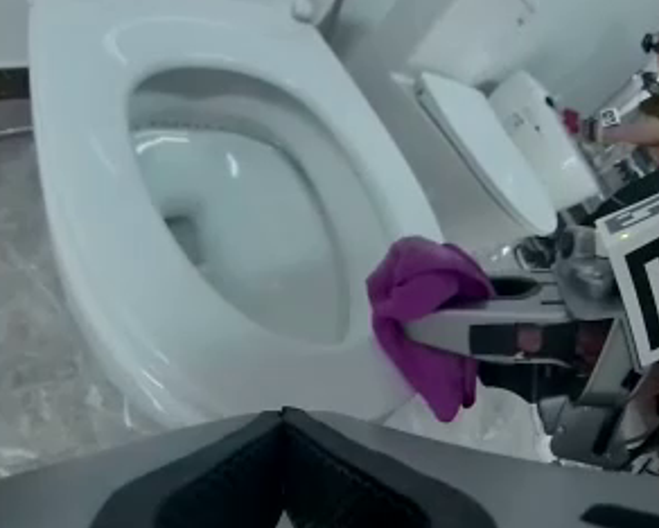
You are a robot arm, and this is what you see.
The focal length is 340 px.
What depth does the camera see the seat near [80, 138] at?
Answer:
Close to 18.7 centimetres.
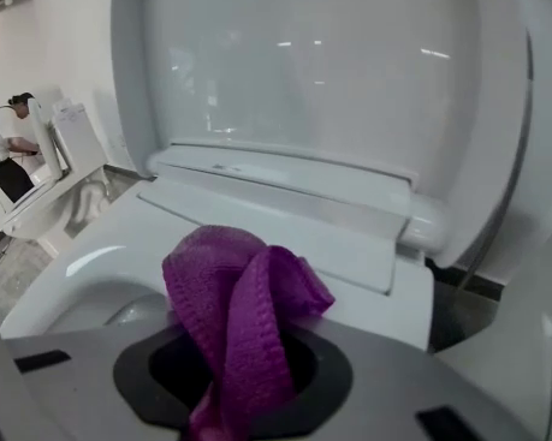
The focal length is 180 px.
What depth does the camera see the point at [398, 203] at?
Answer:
Close to 14.3 centimetres.
